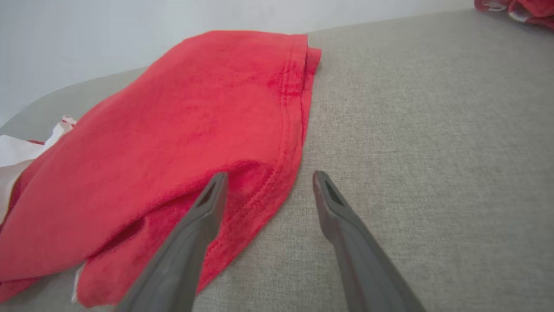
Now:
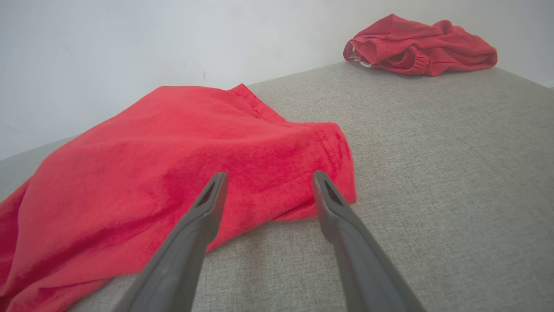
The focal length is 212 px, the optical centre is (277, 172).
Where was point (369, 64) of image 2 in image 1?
[525, 17]
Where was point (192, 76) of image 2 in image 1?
[260, 14]
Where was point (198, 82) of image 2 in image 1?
[266, 22]
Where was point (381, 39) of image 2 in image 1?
out of view
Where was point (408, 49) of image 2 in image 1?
out of view
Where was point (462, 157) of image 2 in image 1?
out of view
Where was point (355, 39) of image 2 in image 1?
out of view
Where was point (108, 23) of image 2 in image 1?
out of view
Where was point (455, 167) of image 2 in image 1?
out of view
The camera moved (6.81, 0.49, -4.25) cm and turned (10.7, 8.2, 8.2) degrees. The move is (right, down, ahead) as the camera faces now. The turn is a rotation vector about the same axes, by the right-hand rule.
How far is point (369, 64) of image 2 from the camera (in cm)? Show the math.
In image 1: (525, 17)
Lens distortion: too large to triangulate
Depth by eye ≈ 29.9 cm
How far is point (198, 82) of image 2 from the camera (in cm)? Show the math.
In image 1: (266, 22)
Lens distortion: small
Corrected for the turn = (266, 22) rotated by (-10.7, -8.2, -8.2) degrees = (221, 77)
Shift in x = 221 - 198 = 23 px
Pixels from centre = 221 - 277 = -56 px
Depth = (focal length · move right - pixels from centre · move ahead) / shift = (212 · 6.81 - (-56) · (-4.25)) / 23 = (1443.72 - 238) / 23 = 1205.72 / 23 = 52.4 cm
